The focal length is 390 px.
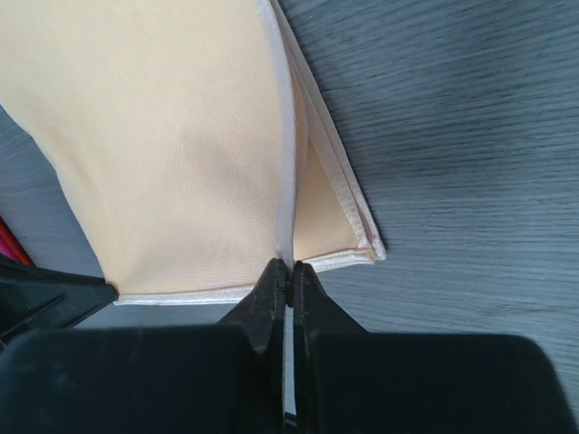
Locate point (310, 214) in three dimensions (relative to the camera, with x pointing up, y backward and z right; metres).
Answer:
(0.001, -0.196, 0.011)

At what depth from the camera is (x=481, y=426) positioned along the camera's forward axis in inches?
1.13

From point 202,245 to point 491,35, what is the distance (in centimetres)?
19.1

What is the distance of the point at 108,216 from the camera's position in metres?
0.304

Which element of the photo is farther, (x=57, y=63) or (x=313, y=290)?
(x=57, y=63)

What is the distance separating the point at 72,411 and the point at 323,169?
6.17 inches

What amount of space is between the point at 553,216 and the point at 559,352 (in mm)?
68

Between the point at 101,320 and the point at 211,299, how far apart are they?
288 millimetres

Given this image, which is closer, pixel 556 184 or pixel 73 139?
pixel 556 184

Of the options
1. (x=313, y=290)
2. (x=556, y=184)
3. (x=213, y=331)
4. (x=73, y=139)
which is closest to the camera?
(x=213, y=331)

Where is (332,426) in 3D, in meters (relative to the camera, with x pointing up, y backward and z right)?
(-0.016, -0.029, 0.003)

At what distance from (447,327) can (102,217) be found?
261 millimetres

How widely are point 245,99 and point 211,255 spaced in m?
0.107

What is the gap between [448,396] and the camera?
0.030m

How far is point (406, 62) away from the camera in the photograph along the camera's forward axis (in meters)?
0.139

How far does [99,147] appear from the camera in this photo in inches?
10.65

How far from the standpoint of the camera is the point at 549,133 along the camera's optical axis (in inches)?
4.93

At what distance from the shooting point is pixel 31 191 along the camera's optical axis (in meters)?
0.402

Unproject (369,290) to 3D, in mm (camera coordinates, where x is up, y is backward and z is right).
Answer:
(-40, -208, 43)

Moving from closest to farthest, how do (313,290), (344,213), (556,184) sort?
(313,290)
(556,184)
(344,213)

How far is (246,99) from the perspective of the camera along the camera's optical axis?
0.181 meters

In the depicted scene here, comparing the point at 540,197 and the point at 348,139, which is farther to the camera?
the point at 348,139

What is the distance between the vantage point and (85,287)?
0.307 metres
